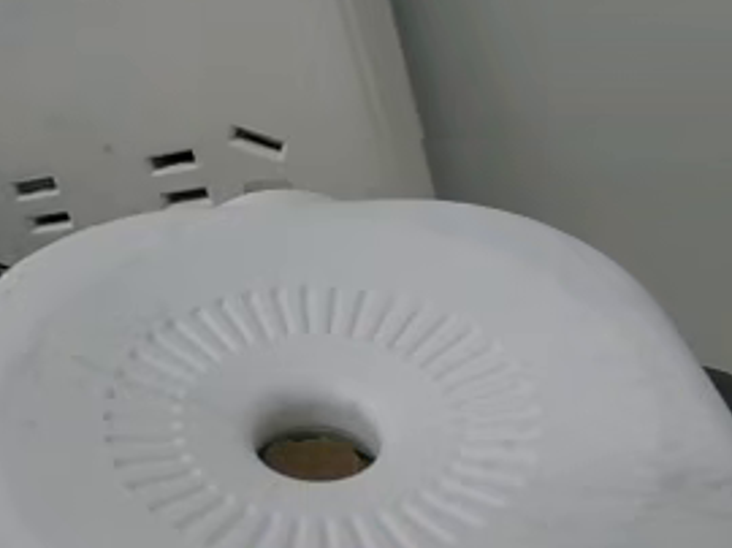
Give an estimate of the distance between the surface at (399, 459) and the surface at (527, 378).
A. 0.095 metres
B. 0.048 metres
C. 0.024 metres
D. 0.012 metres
D. 0.012 metres
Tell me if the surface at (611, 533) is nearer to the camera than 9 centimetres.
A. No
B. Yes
B. Yes
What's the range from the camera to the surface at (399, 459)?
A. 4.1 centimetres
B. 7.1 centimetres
B. 7.1 centimetres
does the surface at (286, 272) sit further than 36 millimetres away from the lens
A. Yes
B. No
A. Yes
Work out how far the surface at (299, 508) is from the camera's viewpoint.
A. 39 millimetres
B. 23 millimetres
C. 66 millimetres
C. 66 millimetres
